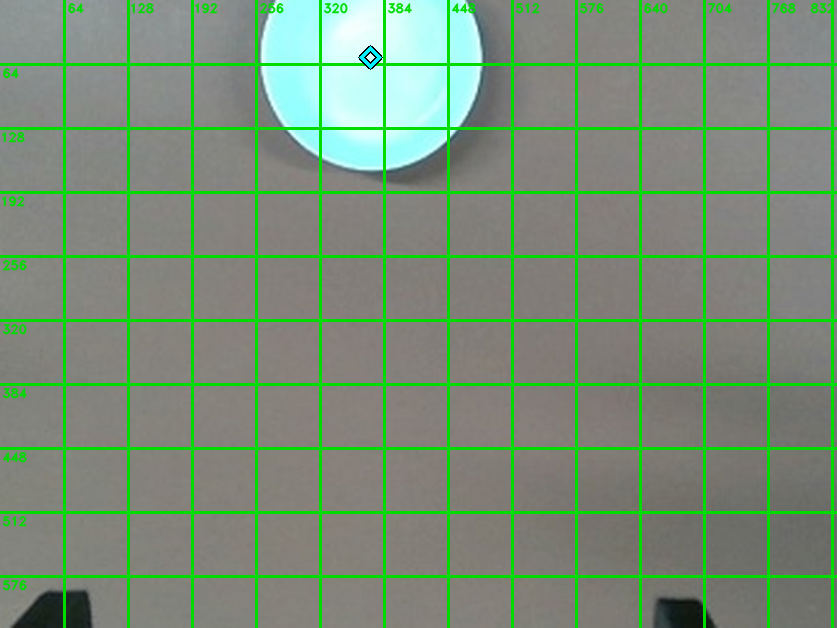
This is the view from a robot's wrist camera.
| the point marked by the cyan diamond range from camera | 21.6 in |
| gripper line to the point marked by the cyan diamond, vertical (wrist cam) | 5.4 in up |
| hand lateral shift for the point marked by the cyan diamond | 1.1 in to the left |
